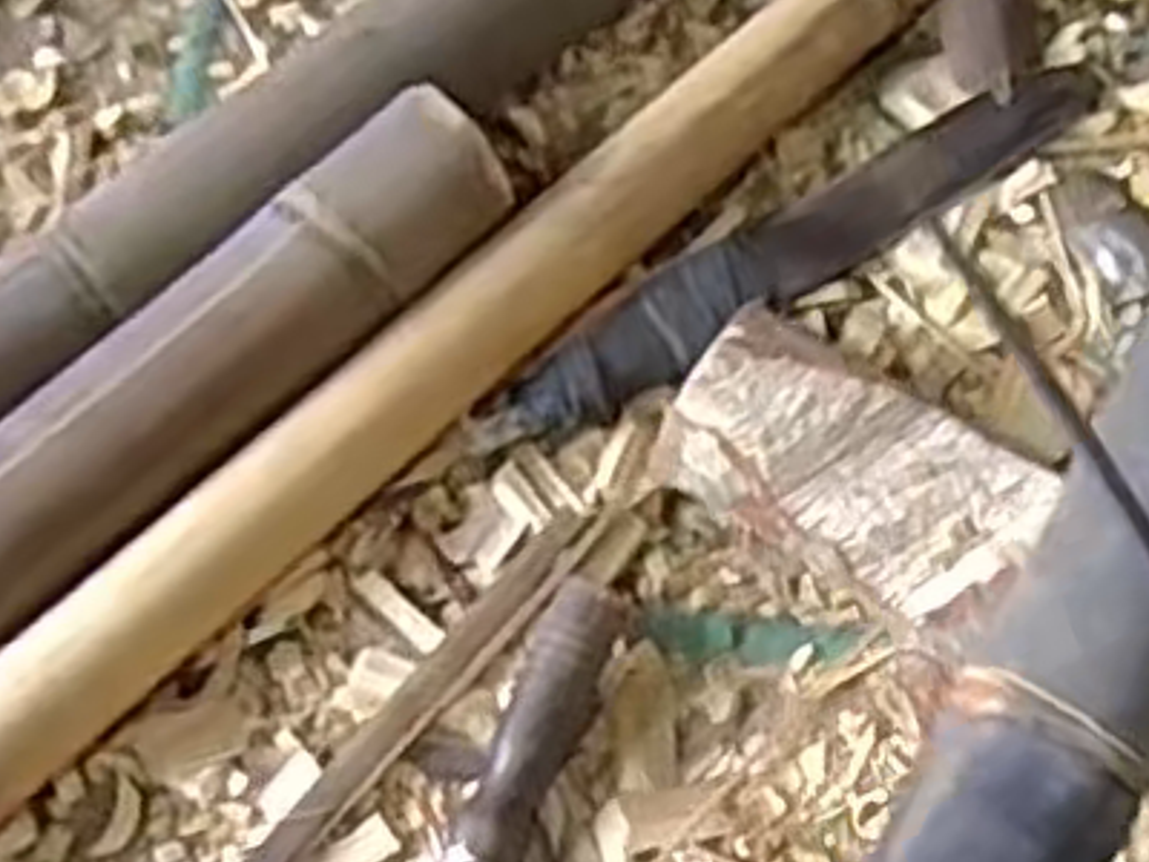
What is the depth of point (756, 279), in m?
0.61
